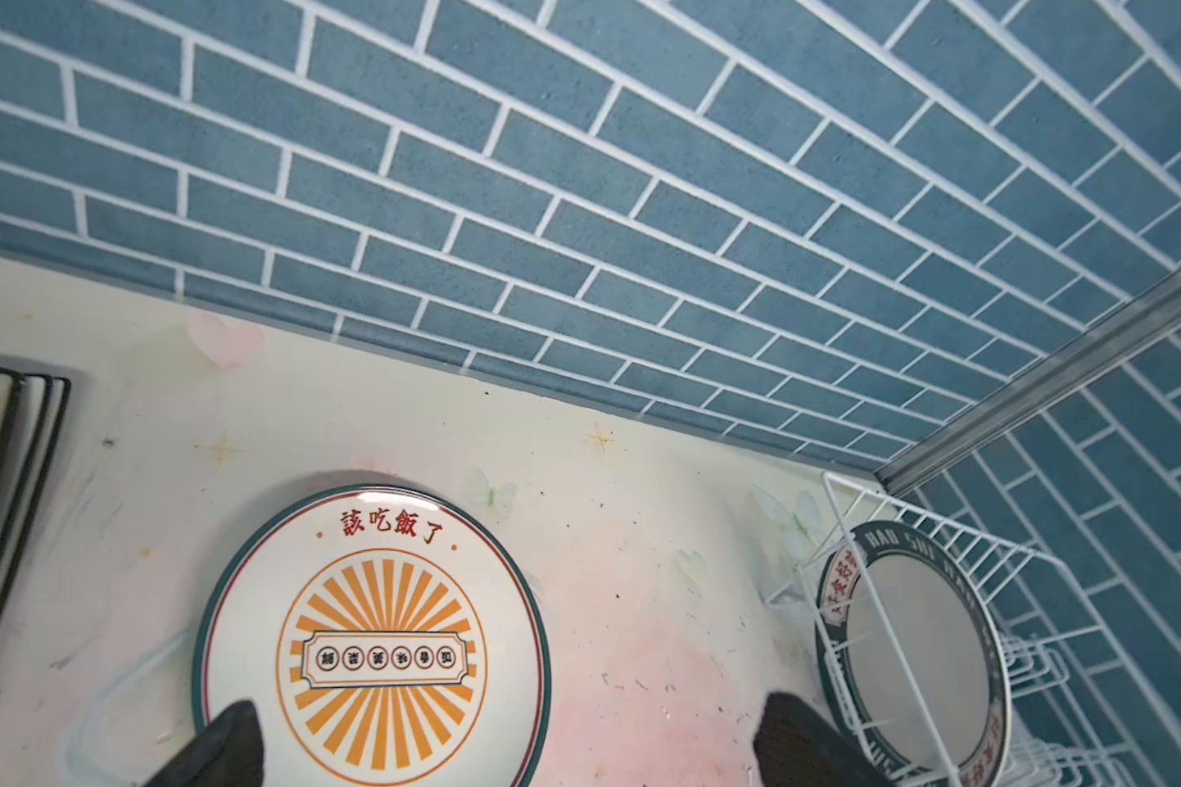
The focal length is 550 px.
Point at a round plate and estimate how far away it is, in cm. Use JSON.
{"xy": [374, 630], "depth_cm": 33.9}
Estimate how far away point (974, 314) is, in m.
0.57
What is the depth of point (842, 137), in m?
0.41
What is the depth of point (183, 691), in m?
0.28
